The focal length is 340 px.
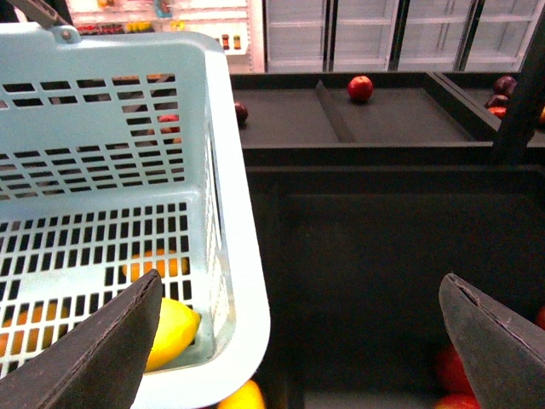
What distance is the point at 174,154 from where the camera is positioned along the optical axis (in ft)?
1.248

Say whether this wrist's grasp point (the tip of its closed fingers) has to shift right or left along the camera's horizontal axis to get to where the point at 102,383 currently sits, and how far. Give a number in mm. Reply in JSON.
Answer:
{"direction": "left", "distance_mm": 44}

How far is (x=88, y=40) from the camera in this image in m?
0.276

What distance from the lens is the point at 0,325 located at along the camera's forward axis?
328 mm

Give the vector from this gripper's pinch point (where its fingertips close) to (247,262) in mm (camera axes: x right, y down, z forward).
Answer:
(-22, 7, 85)

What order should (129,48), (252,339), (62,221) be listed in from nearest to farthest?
1. (252,339)
2. (129,48)
3. (62,221)

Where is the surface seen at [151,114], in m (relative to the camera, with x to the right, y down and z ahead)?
(-0.116, -0.090, 0.323)

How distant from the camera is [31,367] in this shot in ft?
0.208

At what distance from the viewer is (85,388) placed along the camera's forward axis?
0.066m

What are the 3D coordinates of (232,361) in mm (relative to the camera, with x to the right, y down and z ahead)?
(-18, 68, 151)

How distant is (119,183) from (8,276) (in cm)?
14.8

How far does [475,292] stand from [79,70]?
325mm

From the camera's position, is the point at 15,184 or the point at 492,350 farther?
the point at 15,184

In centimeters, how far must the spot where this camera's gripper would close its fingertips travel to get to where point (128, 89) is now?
28.0

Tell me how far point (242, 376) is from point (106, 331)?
0.091 metres

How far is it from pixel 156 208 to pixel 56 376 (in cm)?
36.2

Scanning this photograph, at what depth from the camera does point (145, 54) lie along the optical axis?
28.8 centimetres

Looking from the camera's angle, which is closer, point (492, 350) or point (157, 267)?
point (492, 350)

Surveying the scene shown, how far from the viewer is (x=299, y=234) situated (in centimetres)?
67.5

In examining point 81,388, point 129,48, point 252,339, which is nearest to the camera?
point 81,388

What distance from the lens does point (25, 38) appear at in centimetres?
26.5

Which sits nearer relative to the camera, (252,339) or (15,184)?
(252,339)

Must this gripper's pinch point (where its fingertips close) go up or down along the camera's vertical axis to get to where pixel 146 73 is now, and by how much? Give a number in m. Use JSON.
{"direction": "up", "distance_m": 0.142}

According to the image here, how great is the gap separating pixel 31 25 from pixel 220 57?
0.148 metres

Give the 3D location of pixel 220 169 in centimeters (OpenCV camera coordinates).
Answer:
(-3.4, -2.5, 21.9)

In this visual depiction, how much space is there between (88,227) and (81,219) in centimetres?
1.9

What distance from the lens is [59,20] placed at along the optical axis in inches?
10.35
